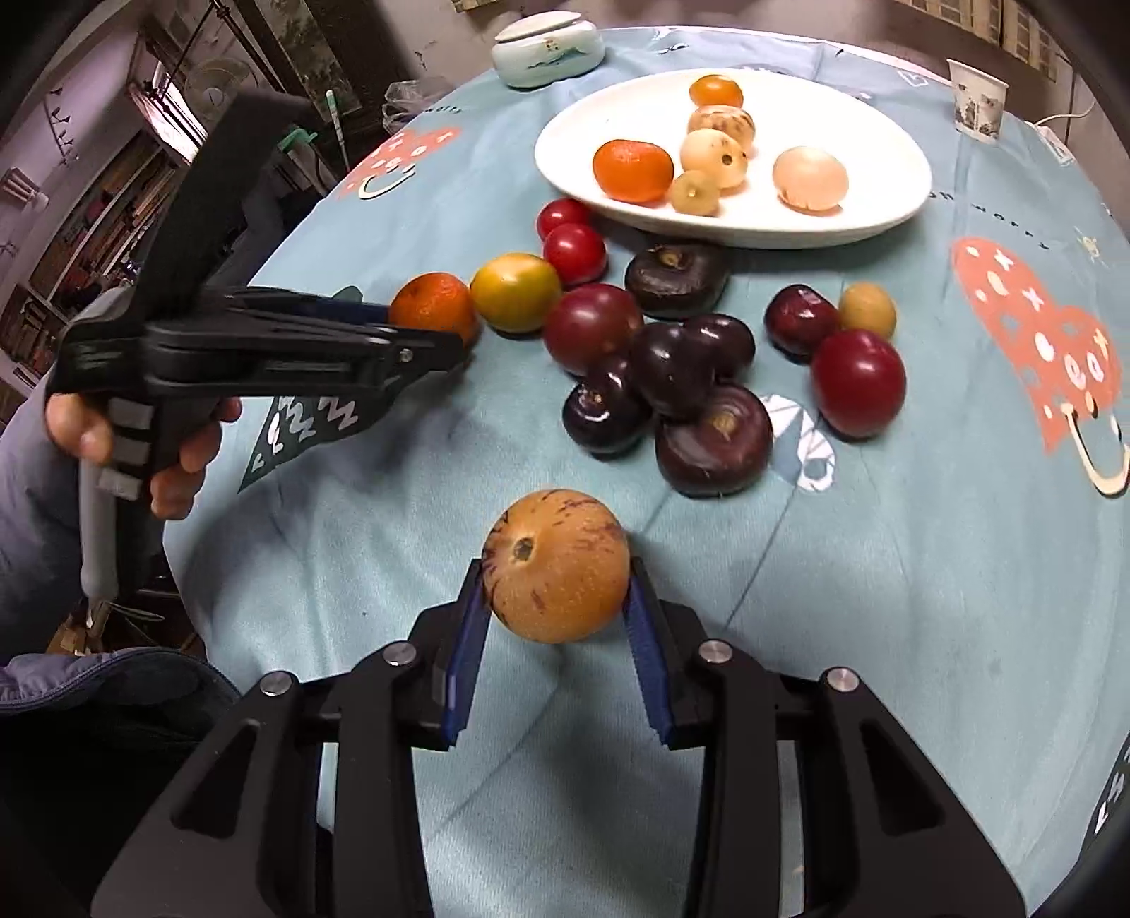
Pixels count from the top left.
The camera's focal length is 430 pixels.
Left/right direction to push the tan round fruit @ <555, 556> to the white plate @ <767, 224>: right.
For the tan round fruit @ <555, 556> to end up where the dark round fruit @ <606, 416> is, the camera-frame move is 17 mm to the right, 38 mm up and 44 mm forward.
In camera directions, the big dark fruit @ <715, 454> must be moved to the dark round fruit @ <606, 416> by 35 mm to the left, 13 mm up and 12 mm forward.
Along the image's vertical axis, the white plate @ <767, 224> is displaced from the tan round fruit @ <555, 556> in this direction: up.
